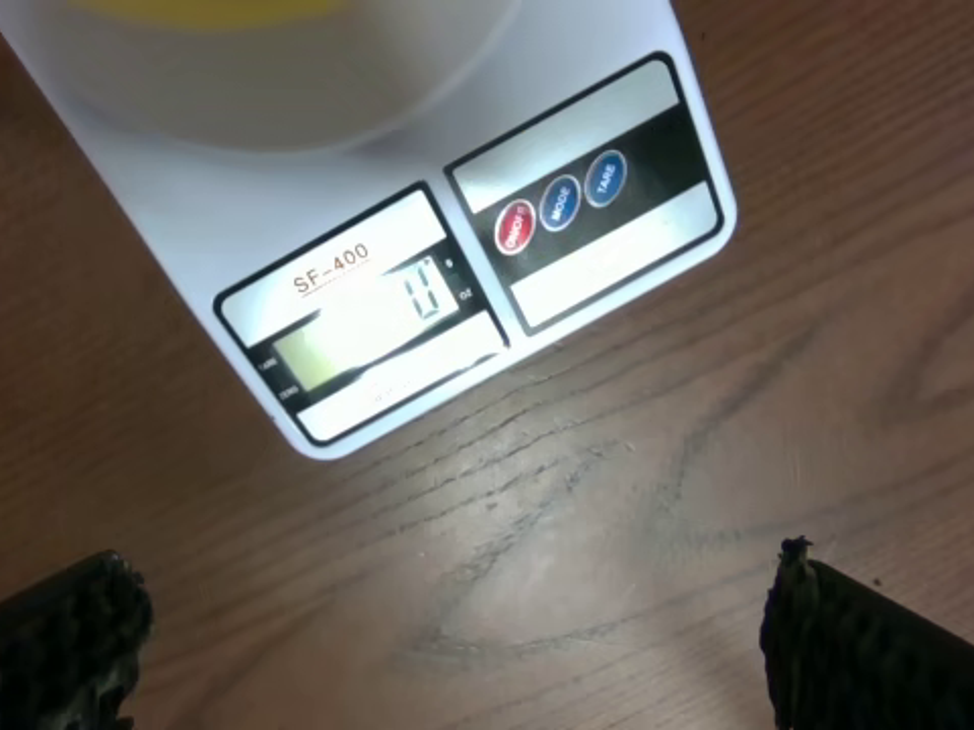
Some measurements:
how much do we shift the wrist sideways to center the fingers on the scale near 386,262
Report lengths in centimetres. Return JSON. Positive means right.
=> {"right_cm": -2.0}
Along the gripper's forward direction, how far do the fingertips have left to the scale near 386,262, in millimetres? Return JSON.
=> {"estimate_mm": 106}
